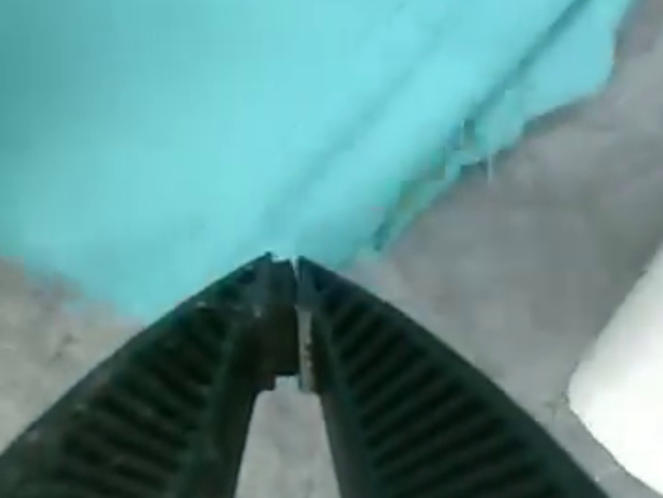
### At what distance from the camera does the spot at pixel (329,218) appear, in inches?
5.9 inches

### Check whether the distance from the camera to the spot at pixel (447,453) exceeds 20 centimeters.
nope

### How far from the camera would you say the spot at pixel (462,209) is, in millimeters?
158 millimeters

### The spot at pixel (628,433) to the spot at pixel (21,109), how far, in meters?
0.121 meters

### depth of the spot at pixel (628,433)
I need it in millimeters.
153 millimeters

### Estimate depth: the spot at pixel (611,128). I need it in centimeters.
14.9 centimeters

